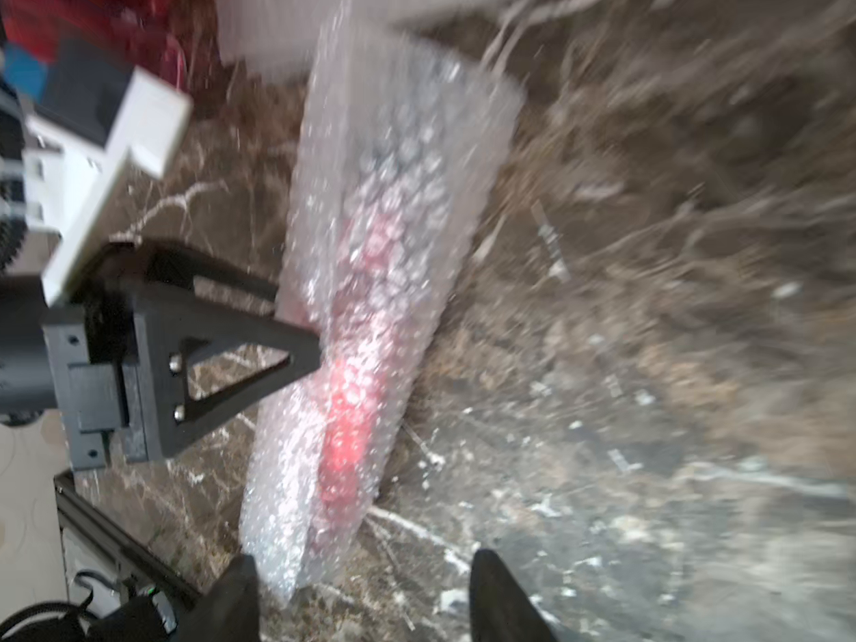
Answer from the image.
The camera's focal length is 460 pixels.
The distance from the fingertips to the bubble wrap at (409, 122) is 15.7 cm.
